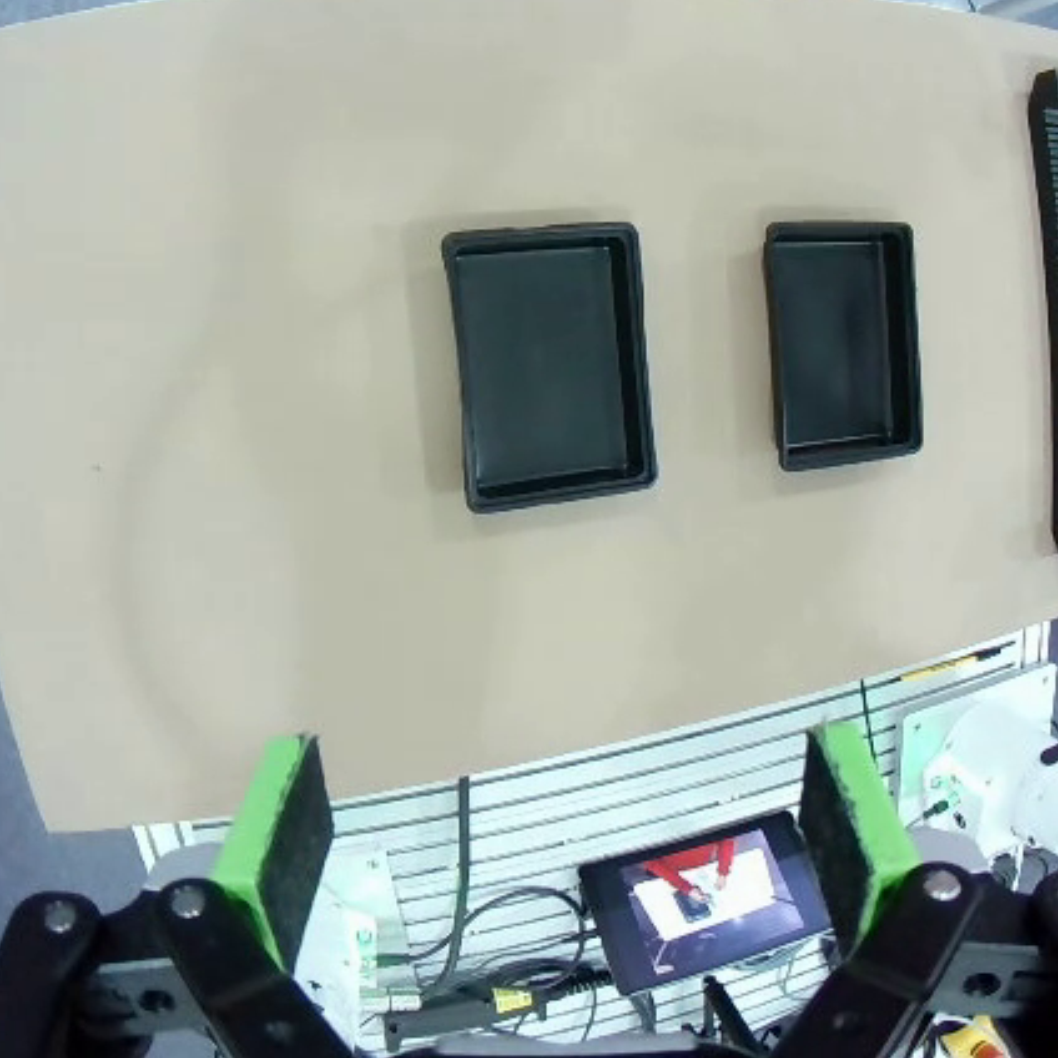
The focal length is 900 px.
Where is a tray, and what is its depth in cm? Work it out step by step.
Position in the image: (545, 298)
Edges: (538, 229), (564, 500)
Span in the image = √((564 − 538)² + (500 − 229)²) = 272 px
Real span ≈ 18.9 cm
Distance from the camera = focal length × real span / span in the image = 900 × 18.9 / 272 = 62.5 cm
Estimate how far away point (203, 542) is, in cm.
59.1
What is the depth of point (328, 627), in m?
0.624
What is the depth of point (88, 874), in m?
1.445
